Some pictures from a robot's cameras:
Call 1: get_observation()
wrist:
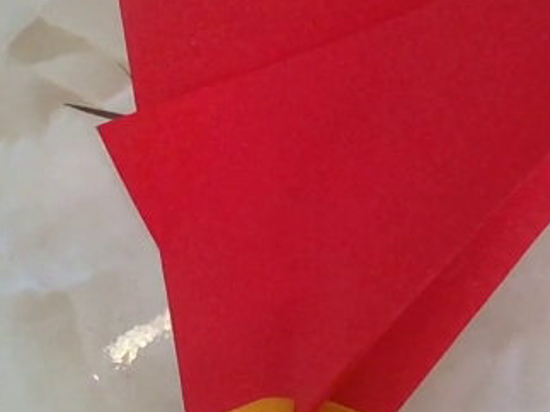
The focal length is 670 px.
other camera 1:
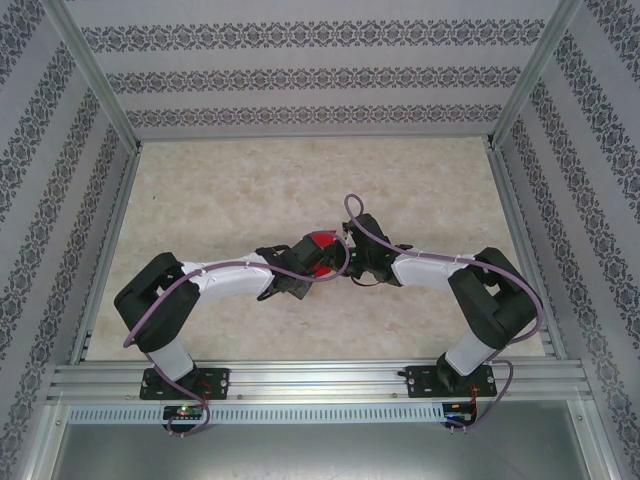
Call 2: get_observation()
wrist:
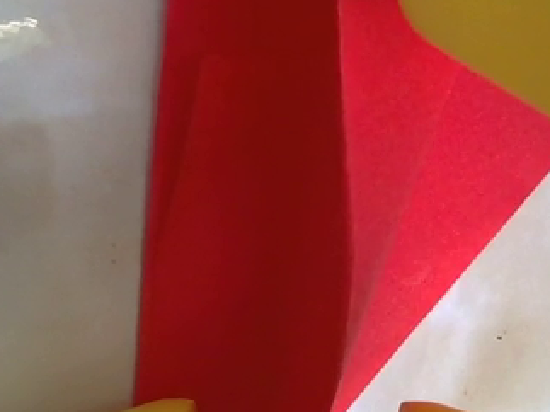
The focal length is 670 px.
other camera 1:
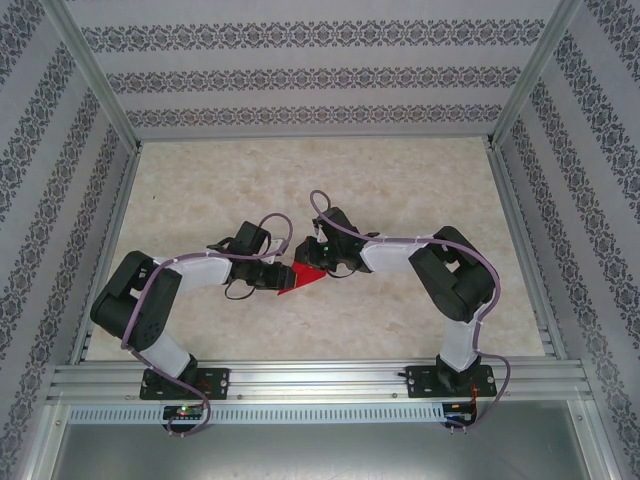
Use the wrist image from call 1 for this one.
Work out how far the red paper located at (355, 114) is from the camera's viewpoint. 4.3 in
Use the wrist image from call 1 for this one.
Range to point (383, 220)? 4.3 in
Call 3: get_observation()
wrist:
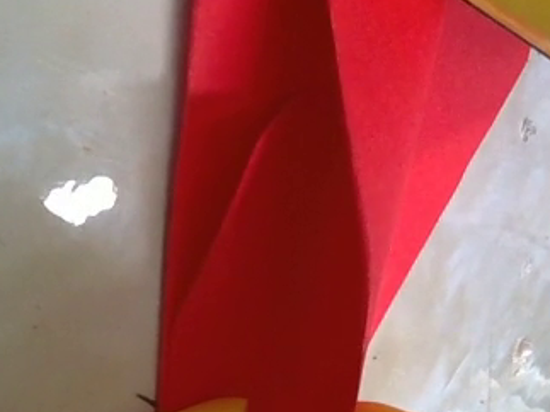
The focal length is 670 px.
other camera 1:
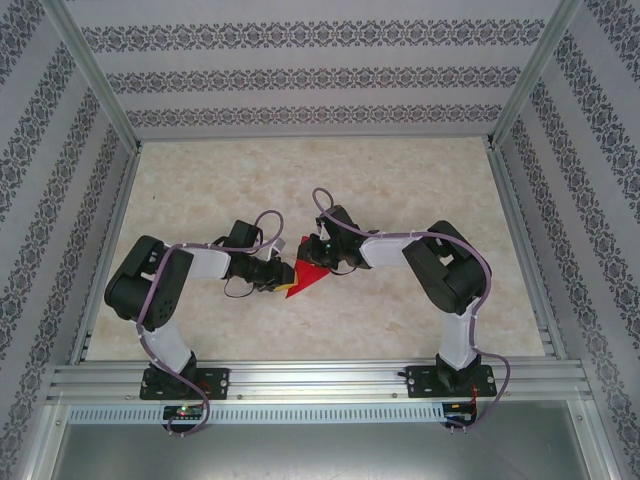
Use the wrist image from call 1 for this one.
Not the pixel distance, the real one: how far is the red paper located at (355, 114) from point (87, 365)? 2.6 in
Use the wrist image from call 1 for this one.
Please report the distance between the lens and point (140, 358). 4.7 in
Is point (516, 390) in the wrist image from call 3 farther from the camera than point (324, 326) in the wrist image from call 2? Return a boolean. true
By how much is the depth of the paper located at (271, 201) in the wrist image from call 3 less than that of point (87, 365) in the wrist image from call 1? 1.5 in
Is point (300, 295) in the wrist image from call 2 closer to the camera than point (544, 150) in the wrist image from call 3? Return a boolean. true
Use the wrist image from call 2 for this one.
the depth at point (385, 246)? 4.1 in
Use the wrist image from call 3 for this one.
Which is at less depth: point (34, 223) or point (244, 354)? point (34, 223)
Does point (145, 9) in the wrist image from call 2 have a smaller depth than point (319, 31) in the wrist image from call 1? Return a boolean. true
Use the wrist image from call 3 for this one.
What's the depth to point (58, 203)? 2.6 in
